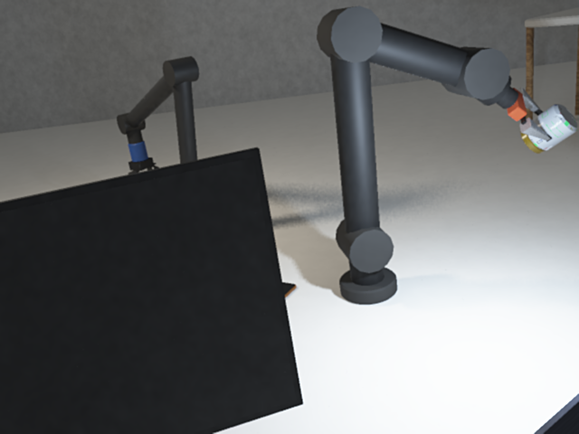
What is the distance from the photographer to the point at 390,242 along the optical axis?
3.790 ft

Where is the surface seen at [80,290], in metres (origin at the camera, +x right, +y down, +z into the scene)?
(-0.232, 0.082, 0.596)

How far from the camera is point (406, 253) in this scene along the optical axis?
1396 mm

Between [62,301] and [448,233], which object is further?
[448,233]

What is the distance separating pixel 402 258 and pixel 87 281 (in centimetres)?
93.5

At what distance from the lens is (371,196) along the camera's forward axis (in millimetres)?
1131

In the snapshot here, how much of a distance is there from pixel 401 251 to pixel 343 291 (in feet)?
0.886

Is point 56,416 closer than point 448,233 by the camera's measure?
Yes

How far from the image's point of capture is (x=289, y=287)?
1.304m

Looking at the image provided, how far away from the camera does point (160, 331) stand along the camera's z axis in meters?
0.638

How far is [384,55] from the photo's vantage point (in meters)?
1.044

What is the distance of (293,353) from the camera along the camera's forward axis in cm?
70.1

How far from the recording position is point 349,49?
100.4cm

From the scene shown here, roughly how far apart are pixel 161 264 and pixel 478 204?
124.8cm

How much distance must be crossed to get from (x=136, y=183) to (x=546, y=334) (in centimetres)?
81.0

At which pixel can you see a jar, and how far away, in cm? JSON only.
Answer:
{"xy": [553, 127], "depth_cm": 116.3}

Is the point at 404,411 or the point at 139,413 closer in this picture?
the point at 139,413

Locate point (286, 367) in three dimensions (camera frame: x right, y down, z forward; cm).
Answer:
(-0.4, 19.7, 70.4)
